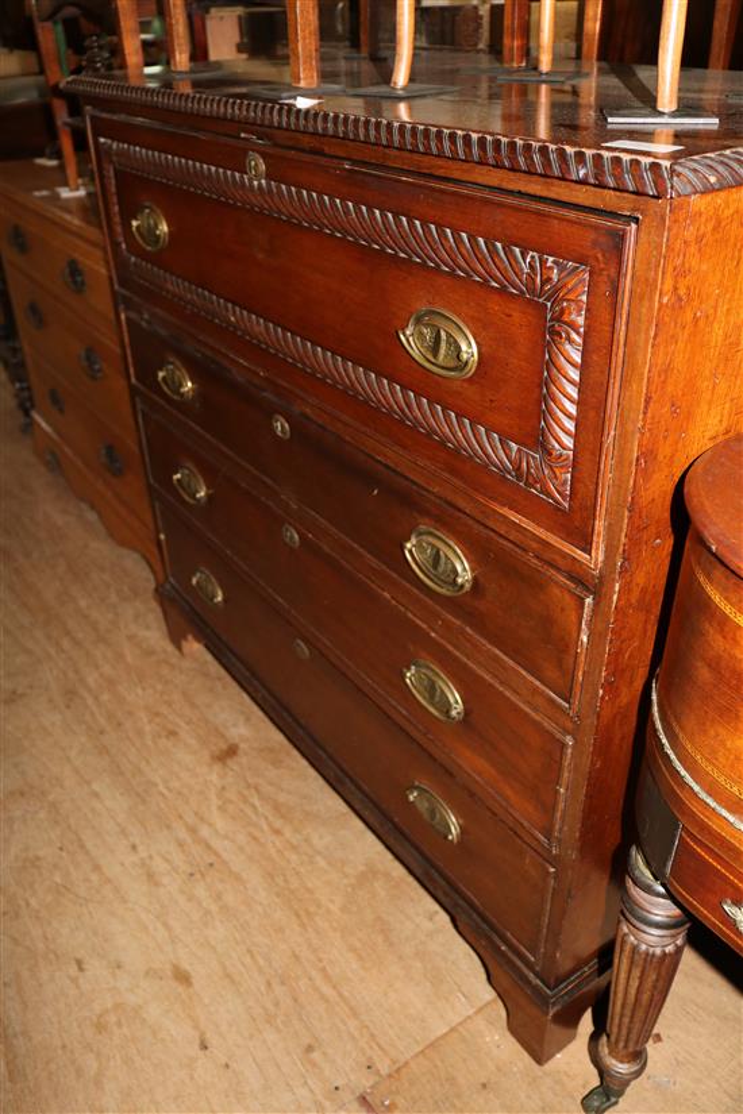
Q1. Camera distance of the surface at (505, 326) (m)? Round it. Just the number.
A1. 1.7

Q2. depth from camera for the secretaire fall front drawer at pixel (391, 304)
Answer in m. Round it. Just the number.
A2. 1.9

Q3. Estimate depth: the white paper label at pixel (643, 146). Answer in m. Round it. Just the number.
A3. 1.5

